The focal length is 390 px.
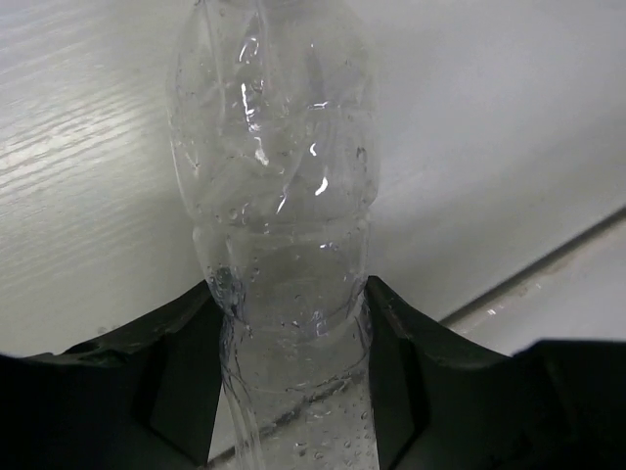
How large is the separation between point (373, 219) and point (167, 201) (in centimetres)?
8.9

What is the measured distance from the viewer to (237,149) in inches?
5.84

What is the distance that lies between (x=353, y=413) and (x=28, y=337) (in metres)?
0.146

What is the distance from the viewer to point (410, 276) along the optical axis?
19.1 cm

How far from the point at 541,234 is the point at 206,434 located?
19.6cm

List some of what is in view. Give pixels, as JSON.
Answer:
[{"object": "clear crinkled bottle", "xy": [275, 176]}]

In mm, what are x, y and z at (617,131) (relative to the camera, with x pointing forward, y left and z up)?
(211, -169, 59)

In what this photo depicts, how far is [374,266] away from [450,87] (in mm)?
89

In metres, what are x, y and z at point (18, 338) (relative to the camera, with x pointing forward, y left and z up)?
(0.144, 0.111, -0.038)

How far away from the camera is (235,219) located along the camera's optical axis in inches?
5.95

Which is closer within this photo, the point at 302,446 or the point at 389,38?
the point at 389,38

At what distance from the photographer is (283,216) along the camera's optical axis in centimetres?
15.5

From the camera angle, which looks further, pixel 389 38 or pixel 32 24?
pixel 389 38

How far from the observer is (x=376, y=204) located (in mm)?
176

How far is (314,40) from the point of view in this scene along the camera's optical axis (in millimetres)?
148

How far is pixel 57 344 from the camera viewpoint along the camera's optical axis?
148 mm

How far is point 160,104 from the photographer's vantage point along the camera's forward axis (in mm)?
139

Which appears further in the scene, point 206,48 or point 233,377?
point 233,377
